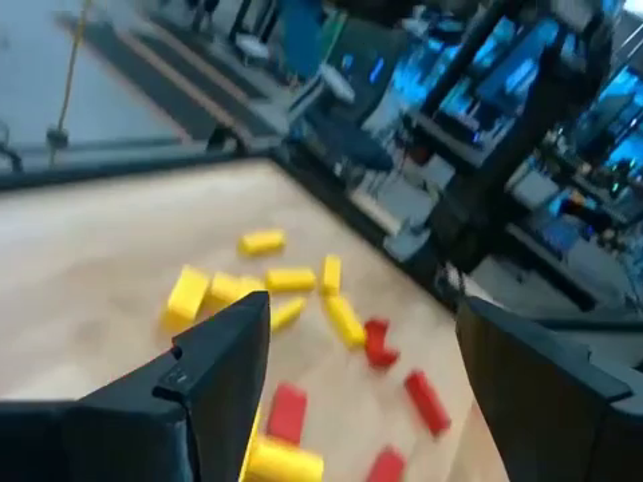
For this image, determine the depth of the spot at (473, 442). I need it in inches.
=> It's about 20.7 inches away.
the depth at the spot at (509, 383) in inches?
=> I'd say 3.2 inches.
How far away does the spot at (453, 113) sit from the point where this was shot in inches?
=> Estimated at 49.5 inches.
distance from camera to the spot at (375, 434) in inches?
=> About 18.0 inches from the camera.
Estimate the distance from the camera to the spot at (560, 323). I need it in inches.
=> About 26.4 inches.
